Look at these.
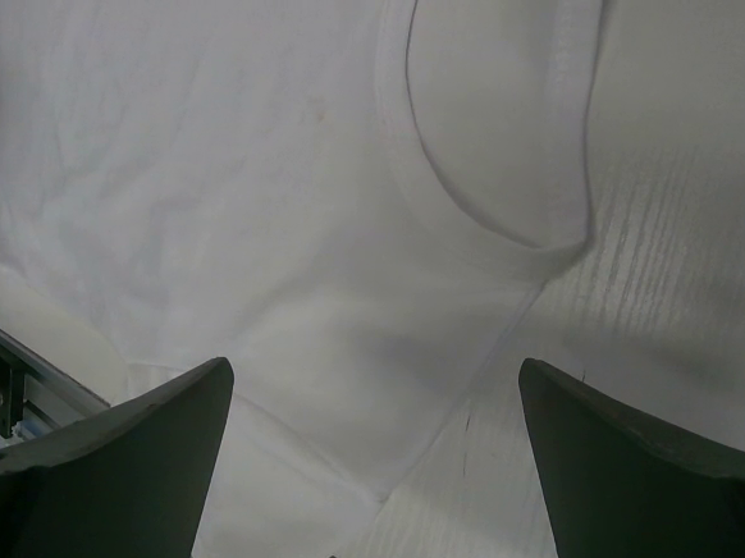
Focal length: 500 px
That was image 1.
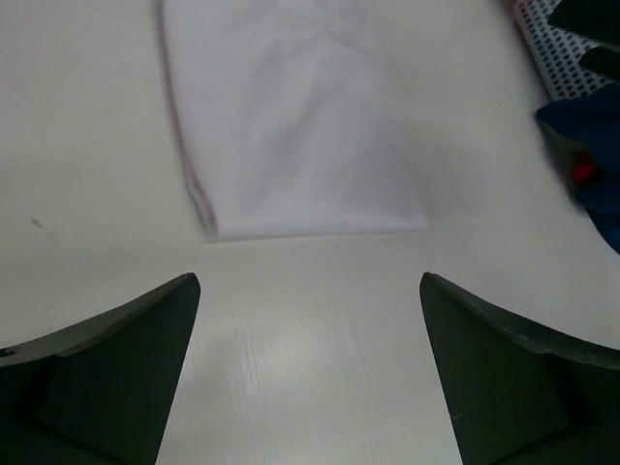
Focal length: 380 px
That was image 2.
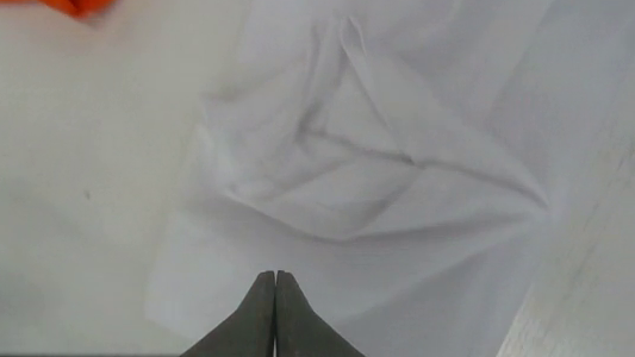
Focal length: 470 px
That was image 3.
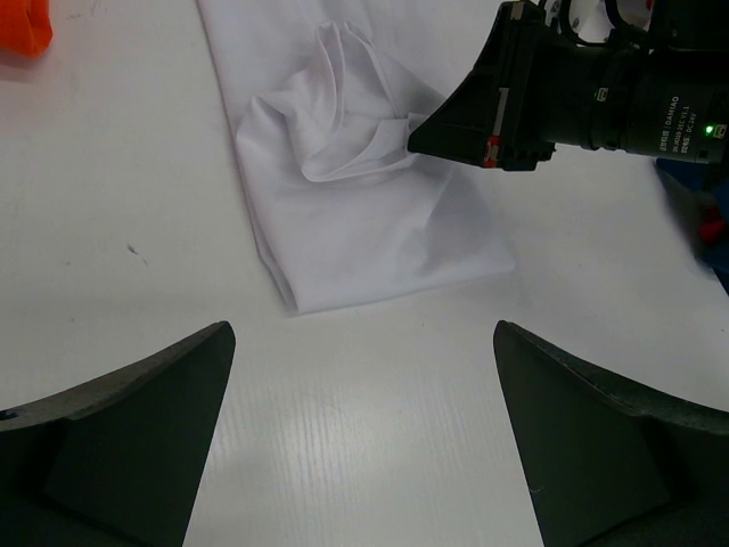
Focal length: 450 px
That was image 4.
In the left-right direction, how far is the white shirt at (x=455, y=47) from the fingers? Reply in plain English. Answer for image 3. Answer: Looks like 4.3 inches right.
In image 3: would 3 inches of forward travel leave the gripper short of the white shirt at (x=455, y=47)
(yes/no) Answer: Yes
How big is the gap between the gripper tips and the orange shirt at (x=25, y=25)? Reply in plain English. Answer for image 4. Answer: Distance is 10.2 inches.
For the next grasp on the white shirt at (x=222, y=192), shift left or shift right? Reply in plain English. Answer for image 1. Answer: Left for the white shirt at (x=222, y=192).
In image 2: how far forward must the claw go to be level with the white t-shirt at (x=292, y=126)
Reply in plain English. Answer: Estimated 7.8 inches.
